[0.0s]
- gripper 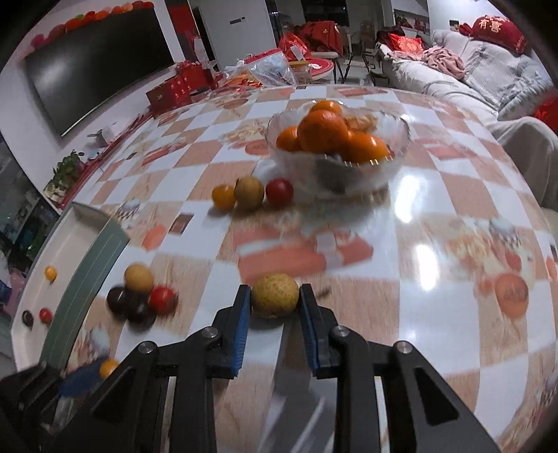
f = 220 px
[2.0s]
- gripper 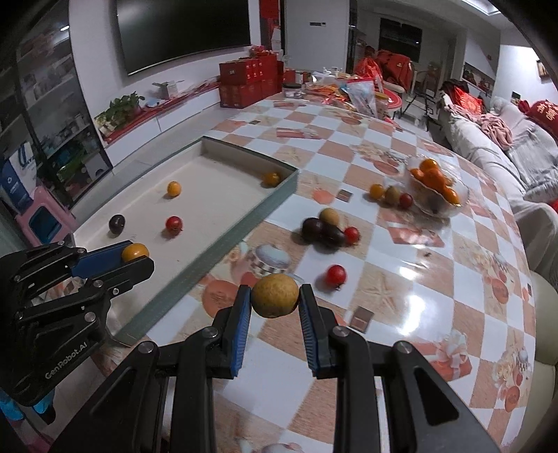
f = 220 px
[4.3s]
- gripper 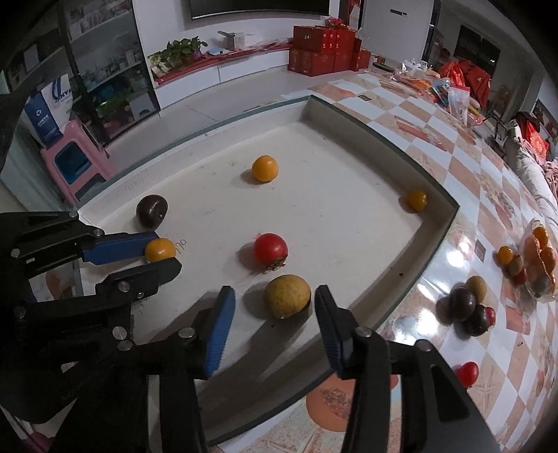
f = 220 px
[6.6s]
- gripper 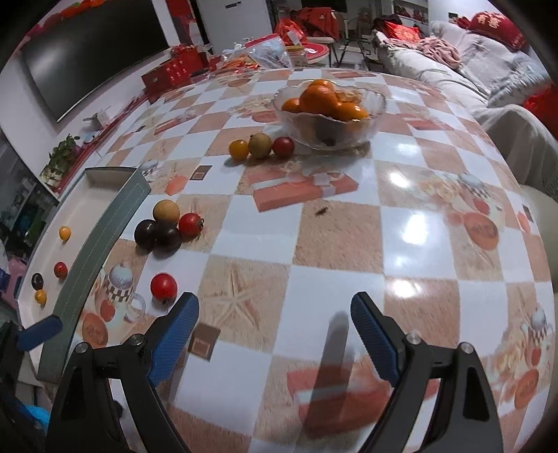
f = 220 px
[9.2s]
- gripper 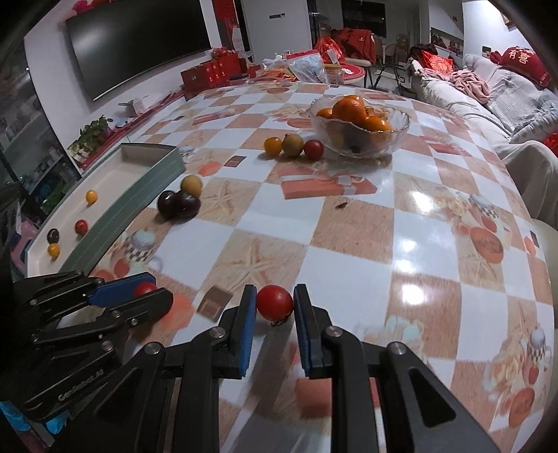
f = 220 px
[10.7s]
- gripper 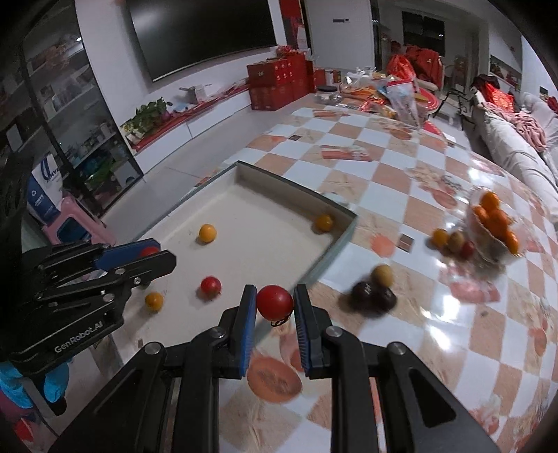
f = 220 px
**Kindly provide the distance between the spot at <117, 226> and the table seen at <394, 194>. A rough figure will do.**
Estimated: 161 centimetres.

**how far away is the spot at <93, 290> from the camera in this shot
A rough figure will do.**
9 centimetres from the camera.

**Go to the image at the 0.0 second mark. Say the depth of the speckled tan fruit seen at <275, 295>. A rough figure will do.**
Approximately 11 centimetres.

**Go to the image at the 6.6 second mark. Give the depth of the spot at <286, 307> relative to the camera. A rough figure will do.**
Somewhere near 14 centimetres.

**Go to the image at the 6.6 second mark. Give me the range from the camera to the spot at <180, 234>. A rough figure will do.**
It's roughly 17 centimetres from the lens.

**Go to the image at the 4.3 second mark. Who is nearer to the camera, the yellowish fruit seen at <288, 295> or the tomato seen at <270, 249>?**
The yellowish fruit is closest.

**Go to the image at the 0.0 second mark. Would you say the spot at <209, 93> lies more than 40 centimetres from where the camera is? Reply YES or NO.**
YES

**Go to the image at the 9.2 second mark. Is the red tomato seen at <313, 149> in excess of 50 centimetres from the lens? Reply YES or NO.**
NO

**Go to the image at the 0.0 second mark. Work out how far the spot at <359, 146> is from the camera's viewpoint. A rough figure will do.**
I'd say 14 centimetres.

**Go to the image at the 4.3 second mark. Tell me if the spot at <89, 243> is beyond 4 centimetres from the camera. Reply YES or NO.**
YES

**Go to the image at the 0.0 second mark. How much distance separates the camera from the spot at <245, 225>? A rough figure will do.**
Somewhere near 17 centimetres.

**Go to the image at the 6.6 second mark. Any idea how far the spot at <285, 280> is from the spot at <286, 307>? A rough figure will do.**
roughly 2 centimetres

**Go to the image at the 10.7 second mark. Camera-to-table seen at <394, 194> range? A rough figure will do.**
Depth: 28 centimetres.

